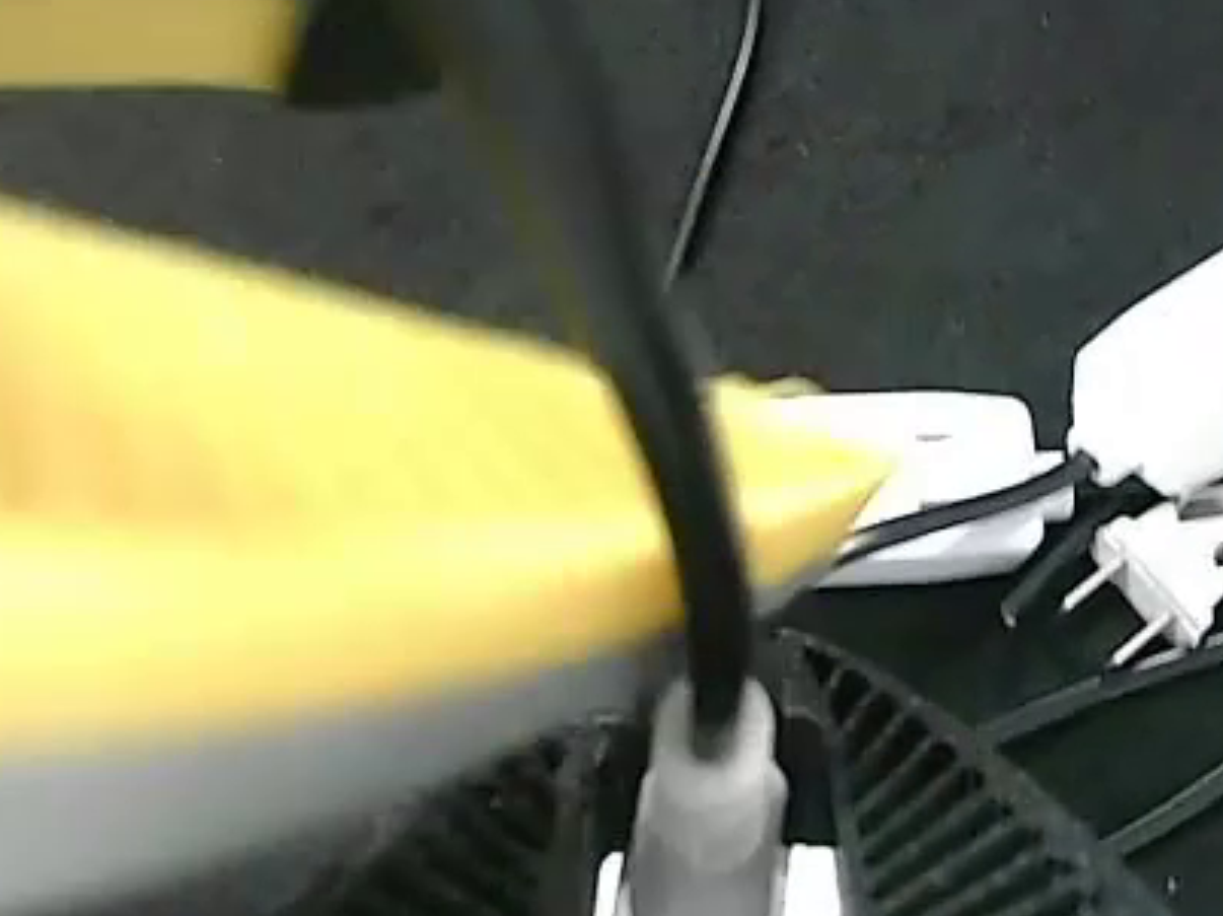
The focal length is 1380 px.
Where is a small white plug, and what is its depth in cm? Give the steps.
Position in the image: (1157, 555)
Edges: (1094, 551), (1214, 611)
Apparent span = sqrt((1214 - 1094)**2 + (611 - 551)**2) = 134 px
True span ~ 2.2 cm
Depth = focal length * true span / apparent span = 1380 * 2.2 / 134 = 22.7 cm
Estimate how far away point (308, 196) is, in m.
0.264
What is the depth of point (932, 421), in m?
0.231
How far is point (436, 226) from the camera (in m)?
0.263
